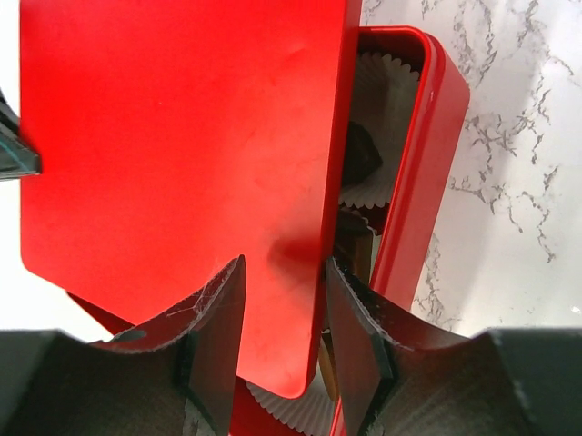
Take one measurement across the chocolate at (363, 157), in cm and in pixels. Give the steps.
Physical size ≈ 2.6 cm
Edges: (361, 182), (366, 130)
Apparent size = √((366 - 361)² + (182 - 130)²) = 52 px
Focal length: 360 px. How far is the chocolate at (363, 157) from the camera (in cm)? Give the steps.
Distance = focal length · physical size / apparent size = 360 · 2.6 / 52 = 18.0 cm
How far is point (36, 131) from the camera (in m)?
0.244
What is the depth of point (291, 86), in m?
0.140
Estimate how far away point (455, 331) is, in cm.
17.5
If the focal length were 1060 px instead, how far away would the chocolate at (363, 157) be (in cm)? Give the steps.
Distance = focal length · physical size / apparent size = 1060 · 2.6 / 52 = 53.0 cm
